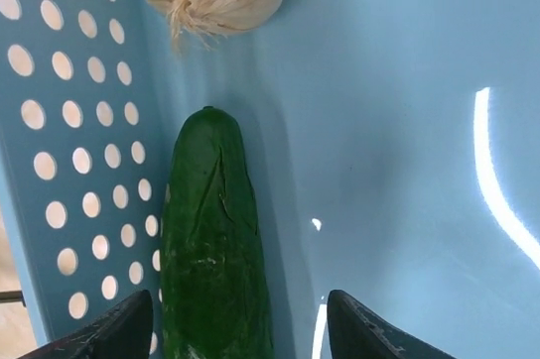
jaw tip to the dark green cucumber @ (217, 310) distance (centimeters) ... 1.8
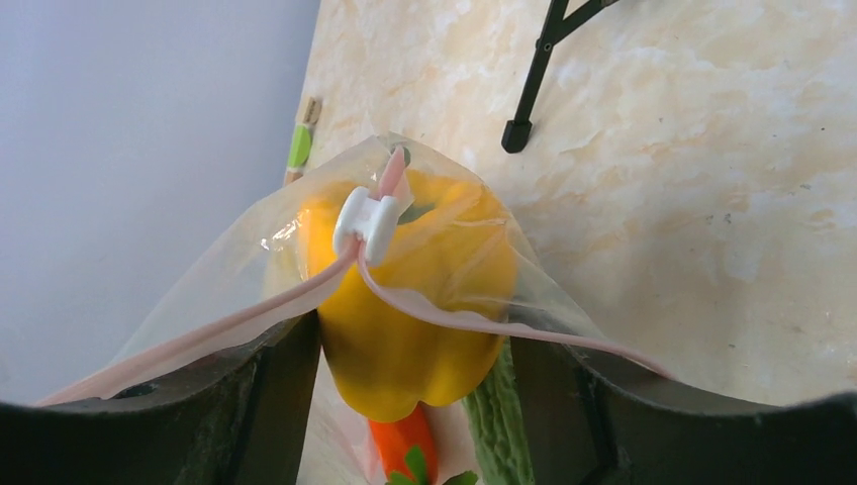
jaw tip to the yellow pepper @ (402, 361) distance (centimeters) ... 2.3
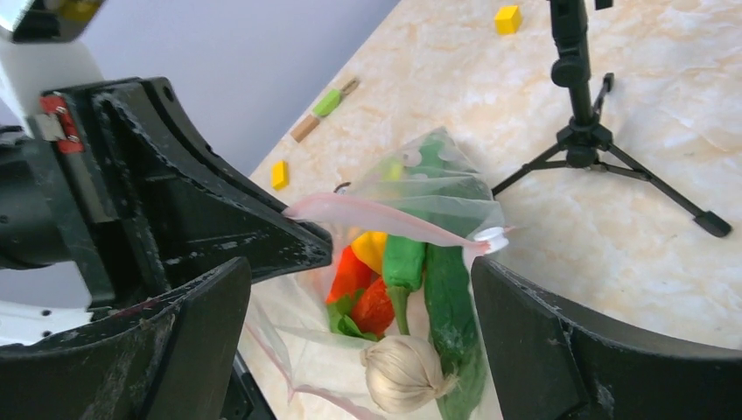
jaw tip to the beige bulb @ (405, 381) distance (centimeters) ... 9.8
